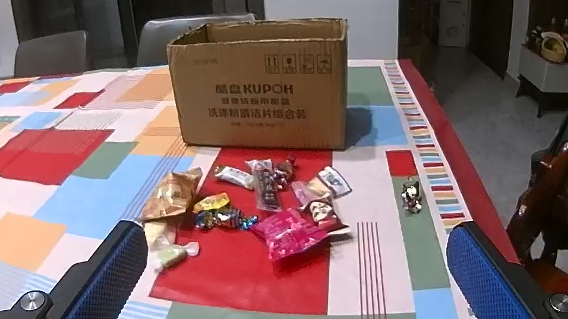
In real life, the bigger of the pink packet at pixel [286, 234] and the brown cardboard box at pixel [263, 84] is the brown cardboard box.
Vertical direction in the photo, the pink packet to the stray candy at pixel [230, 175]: up.
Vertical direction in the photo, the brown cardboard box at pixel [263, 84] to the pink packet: down.
